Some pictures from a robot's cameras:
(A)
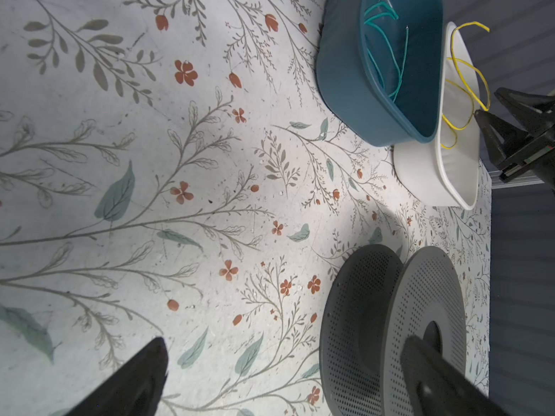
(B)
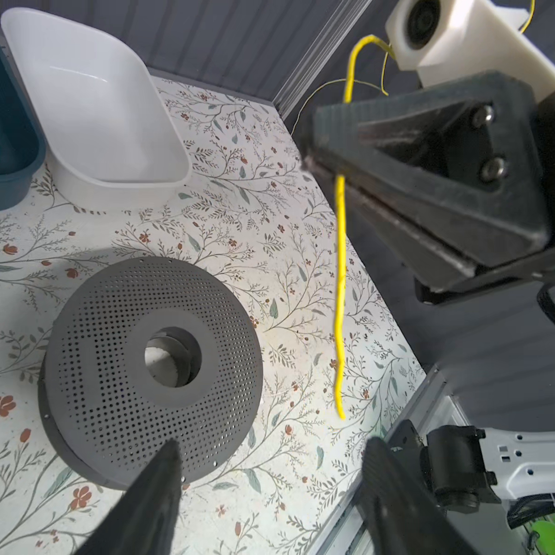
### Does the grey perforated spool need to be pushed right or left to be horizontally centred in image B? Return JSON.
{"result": "right"}

